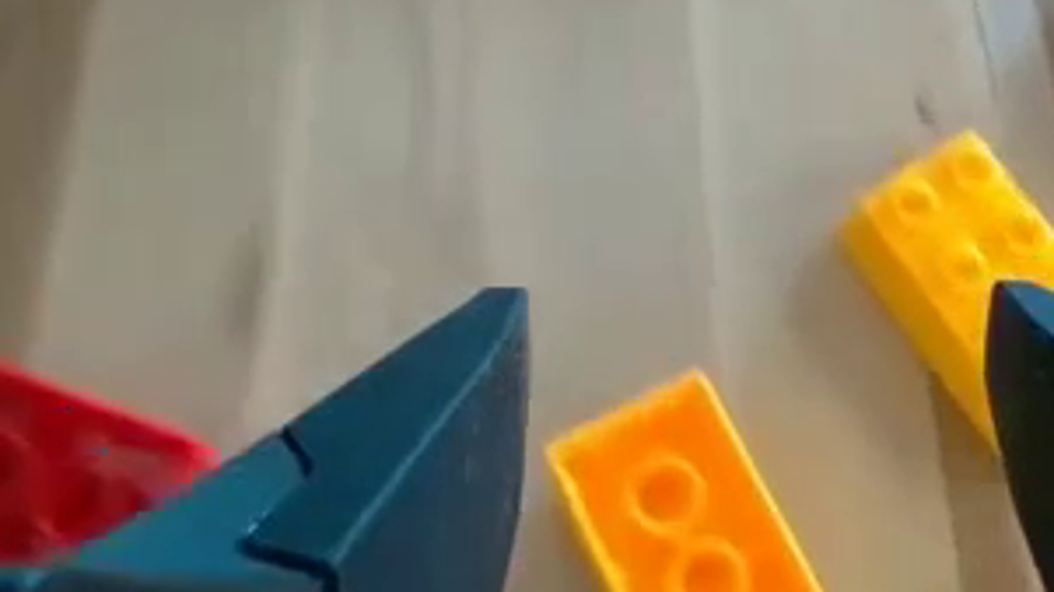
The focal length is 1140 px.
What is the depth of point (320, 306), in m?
0.23
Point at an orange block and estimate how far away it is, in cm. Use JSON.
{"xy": [709, 562], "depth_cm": 19.4}
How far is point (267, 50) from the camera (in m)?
0.26
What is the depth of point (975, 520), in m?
0.23
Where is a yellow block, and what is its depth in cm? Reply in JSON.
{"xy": [964, 271], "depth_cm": 22.7}
